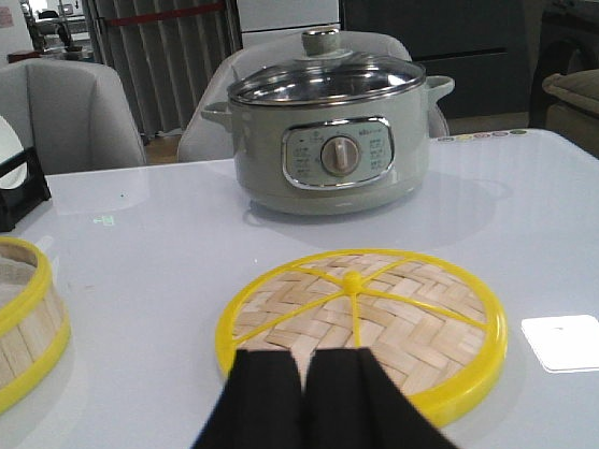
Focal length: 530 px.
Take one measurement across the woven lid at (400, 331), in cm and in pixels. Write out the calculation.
Actual span ≈ 21.2 cm
Opposite edges: (242, 292), (504, 358)
Span in pixels = √((504 - 242)² + (358 - 292)²) = 270 px
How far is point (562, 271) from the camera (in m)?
0.474
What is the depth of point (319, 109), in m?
0.544
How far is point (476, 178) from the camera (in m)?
0.689
